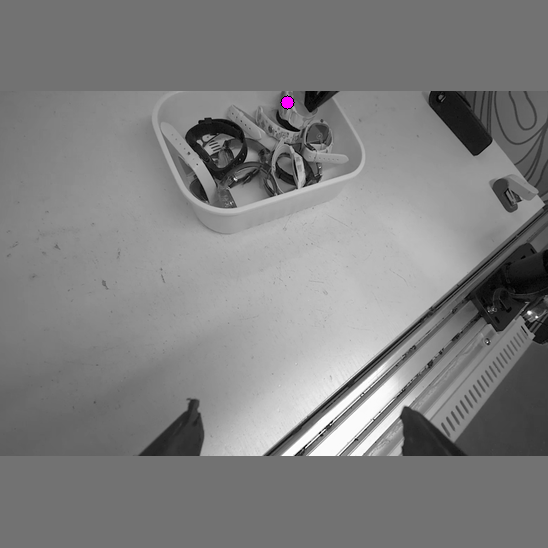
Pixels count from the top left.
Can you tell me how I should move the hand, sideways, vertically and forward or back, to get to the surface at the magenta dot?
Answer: 1.5 centimetres to the left, 15.7 centimetres up, 32.8 centimetres forward.
